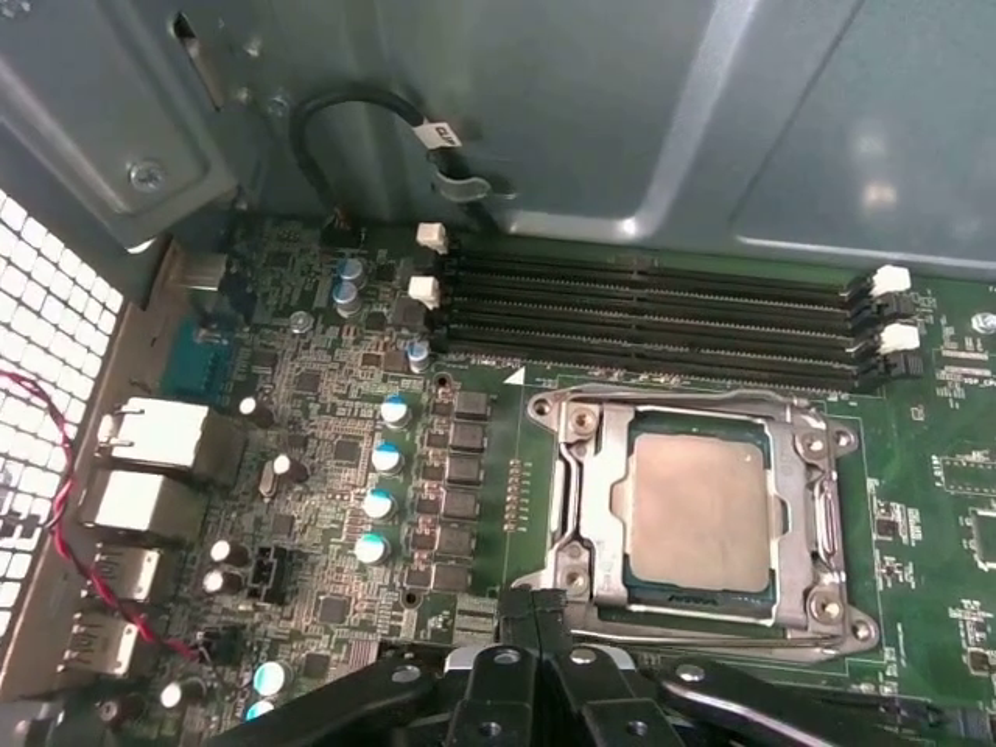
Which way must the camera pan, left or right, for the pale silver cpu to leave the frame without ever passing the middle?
left
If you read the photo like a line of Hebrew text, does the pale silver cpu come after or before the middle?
before
